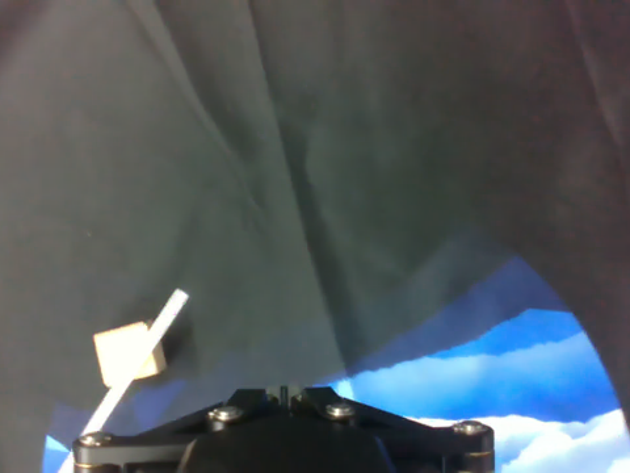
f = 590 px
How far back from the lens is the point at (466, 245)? 38.1cm
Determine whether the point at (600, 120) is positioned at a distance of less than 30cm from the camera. no
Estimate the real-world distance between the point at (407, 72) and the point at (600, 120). 12.8cm
